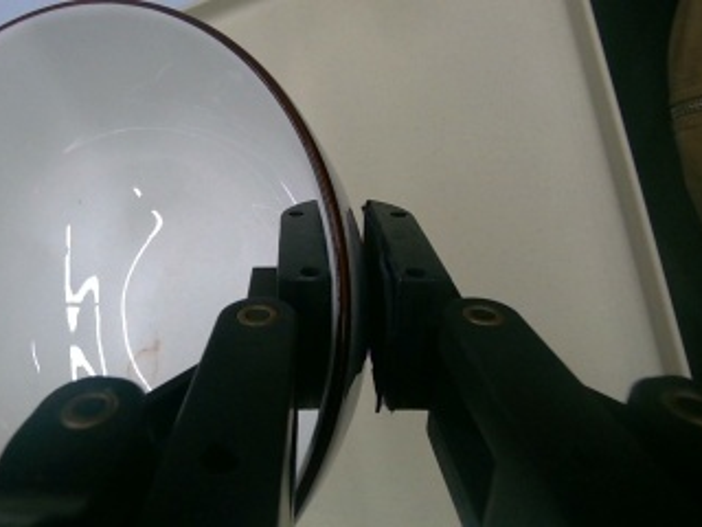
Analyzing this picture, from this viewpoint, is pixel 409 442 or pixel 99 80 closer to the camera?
pixel 99 80

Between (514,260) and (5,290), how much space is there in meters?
0.222

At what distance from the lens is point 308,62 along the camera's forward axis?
0.889 feet

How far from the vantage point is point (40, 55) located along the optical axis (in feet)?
0.403

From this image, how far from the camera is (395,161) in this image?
0.854 feet

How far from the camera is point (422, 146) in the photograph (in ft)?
0.846

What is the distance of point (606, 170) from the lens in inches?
9.42

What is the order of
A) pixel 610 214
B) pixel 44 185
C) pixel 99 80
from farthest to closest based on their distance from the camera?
pixel 610 214 → pixel 44 185 → pixel 99 80

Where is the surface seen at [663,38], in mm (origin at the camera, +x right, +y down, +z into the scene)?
(157, -113, 251)

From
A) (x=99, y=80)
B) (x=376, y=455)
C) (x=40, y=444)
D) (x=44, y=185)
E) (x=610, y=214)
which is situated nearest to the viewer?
(x=40, y=444)

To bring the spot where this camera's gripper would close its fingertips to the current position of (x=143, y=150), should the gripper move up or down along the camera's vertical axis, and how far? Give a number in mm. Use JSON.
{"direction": "up", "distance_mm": 31}

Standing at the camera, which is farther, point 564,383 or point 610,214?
point 610,214

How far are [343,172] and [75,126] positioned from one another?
14.9 cm

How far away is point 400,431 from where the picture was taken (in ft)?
0.850

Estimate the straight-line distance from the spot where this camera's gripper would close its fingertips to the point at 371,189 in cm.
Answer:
16.0

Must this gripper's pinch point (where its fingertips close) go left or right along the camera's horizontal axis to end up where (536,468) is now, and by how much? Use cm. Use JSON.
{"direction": "right", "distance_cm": 2.3}

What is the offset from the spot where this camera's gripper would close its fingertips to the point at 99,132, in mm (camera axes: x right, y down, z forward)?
(-75, -36, 35)

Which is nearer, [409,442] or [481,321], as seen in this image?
[481,321]

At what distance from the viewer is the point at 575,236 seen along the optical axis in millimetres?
241

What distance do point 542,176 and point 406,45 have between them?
0.100 m

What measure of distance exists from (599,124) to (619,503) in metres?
0.232

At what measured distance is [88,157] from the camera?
0.148 metres

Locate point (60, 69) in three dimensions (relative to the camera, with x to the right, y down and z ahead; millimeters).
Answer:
(-81, -54, 126)

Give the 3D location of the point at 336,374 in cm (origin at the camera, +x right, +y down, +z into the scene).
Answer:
(-0.3, 2.0, 8.4)

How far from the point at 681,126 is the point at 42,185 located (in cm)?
29.2

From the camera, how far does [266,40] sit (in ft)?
0.905

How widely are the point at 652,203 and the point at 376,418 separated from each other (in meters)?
0.181
